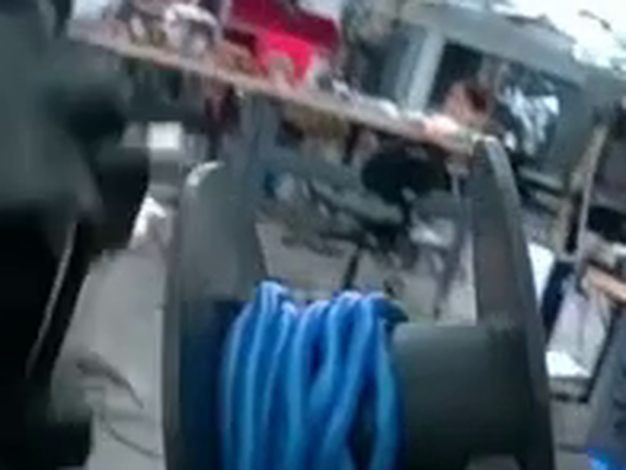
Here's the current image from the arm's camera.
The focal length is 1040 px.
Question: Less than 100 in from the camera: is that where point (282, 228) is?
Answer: no

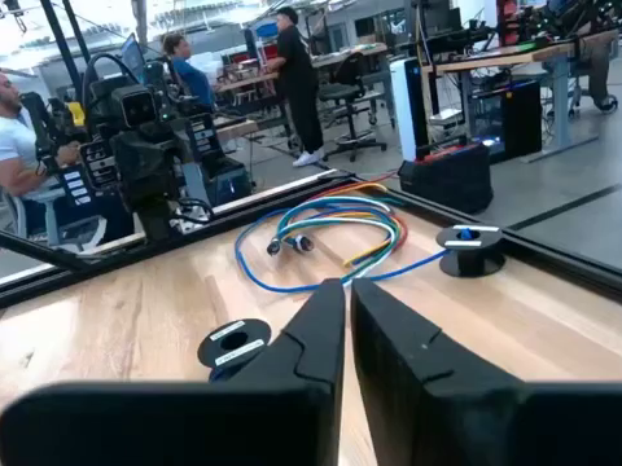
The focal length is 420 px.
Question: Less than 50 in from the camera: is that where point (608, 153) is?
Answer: no

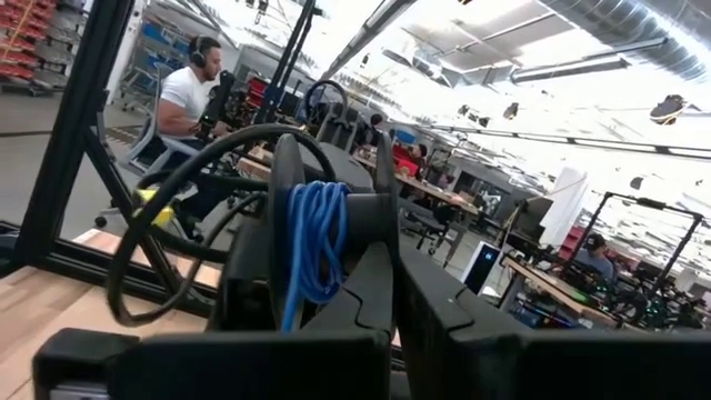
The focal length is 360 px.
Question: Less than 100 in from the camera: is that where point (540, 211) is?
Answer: no

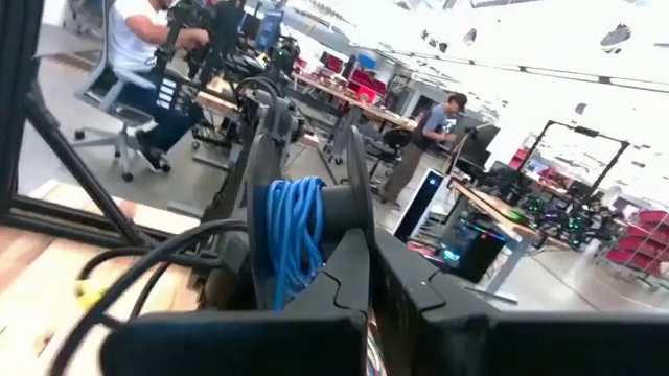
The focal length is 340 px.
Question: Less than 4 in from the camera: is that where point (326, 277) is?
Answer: yes

